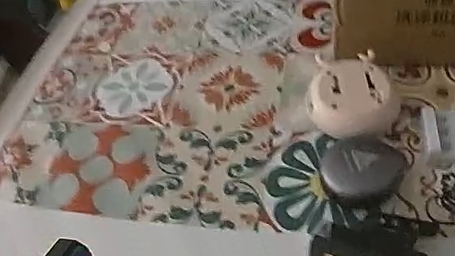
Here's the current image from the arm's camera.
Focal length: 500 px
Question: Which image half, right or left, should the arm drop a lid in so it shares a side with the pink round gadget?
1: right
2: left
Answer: 1: right

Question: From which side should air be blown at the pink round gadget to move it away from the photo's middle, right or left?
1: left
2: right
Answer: 1: left

